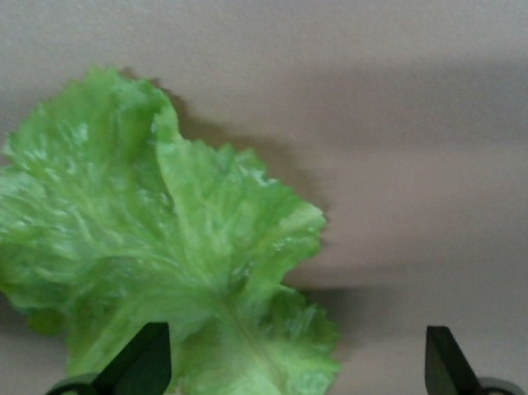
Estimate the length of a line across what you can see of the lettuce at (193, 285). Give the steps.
Real span ≈ 15.4 cm
Edge pixels: (6, 157), (332, 380)
Span in pixels = √((332 − 6)² + (380 − 157)²) = 395 px
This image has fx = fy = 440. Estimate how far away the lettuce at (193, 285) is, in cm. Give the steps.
Depth = focal length × real span / span in pixels = 440 × 15.4 / 395 = 17.2 cm
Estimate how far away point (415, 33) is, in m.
0.153
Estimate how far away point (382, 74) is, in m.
0.157
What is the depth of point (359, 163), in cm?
16.7
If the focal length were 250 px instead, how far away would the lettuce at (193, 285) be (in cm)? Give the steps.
Depth = focal length × real span / span in pixels = 250 × 15.4 / 395 = 9.7 cm
